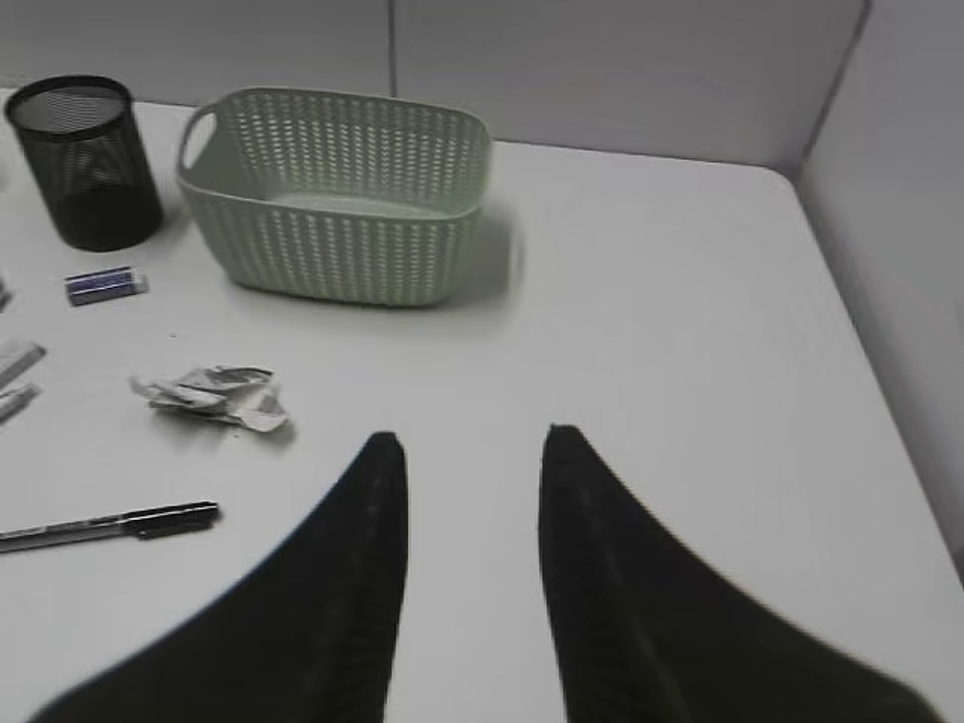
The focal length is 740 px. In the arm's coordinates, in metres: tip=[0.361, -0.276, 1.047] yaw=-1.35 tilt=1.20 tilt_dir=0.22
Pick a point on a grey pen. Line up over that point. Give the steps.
Grey pen: pixel (183, 518)
Spot straight below the gripper: below the picture
Error right in the picture ≈ -0.151 m
Error up in the picture ≈ 0.143 m
Picture right, in the arm's axes = (cos(yaw), sin(yaw)) = (cos(-1.35), sin(-1.35)) = (0.219, -0.976)
Picture up, in the arm's axes = (-sin(yaw), cos(yaw)) = (0.976, 0.219)
Move = error right × picture right + error up × picture up = -0.151 × (0.219, -0.976) + 0.143 × (0.976, 0.219) = (0.106, 0.179) m
Goal = tip + move = (0.361, -0.276) + (0.106, 0.179) = (0.467, -0.097) m
Length of the move = √(0.106² + 0.179²) = 0.208 m
Lined up to begin with (within 0.02 m)? 0.208 ≥ 0.02, so no
